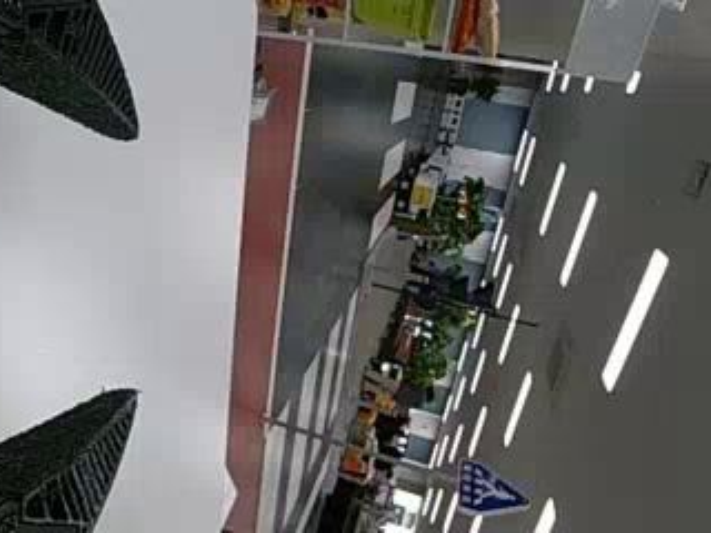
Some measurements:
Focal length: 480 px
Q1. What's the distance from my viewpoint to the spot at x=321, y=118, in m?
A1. 3.46 metres.

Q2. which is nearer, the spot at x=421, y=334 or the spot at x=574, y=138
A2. The spot at x=574, y=138.

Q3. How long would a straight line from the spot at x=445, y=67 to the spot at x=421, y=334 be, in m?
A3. 5.92 metres.

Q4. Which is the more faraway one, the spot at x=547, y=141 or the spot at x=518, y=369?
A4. The spot at x=547, y=141.

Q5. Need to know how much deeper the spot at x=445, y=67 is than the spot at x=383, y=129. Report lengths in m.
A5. 4.50 metres.

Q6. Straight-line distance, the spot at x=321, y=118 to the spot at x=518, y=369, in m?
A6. 5.85 metres.

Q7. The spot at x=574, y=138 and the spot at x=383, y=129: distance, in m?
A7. 3.78 metres.

